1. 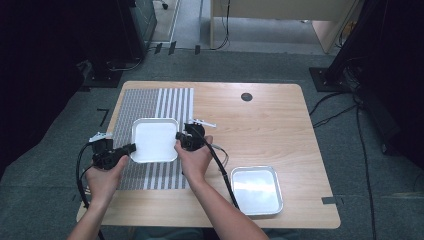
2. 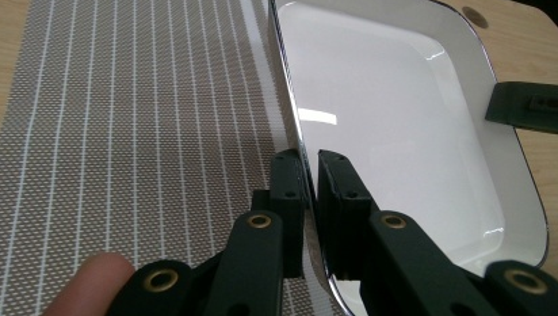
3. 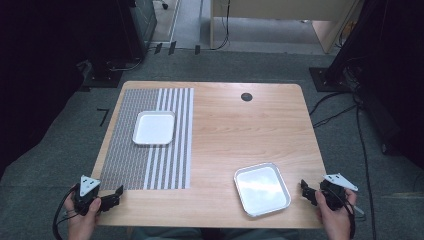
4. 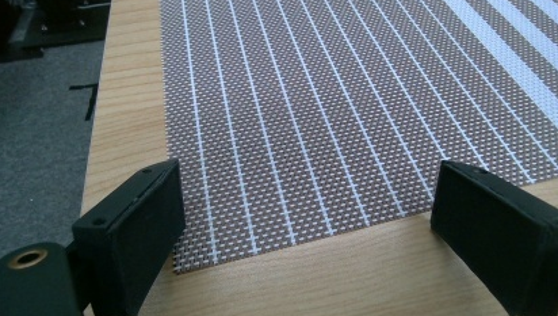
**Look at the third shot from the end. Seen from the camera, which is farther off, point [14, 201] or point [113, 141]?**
Looks like point [113, 141].

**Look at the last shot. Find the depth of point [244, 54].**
Around 140 millimeters.

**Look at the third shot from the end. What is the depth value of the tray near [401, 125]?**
163 millimeters from the camera.

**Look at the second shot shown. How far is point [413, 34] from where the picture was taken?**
The camera is 191 millimeters from point [413, 34].

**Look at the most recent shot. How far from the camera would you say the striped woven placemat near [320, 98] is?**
126 millimeters or so.

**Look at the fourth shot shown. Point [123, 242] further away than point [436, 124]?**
Nope.

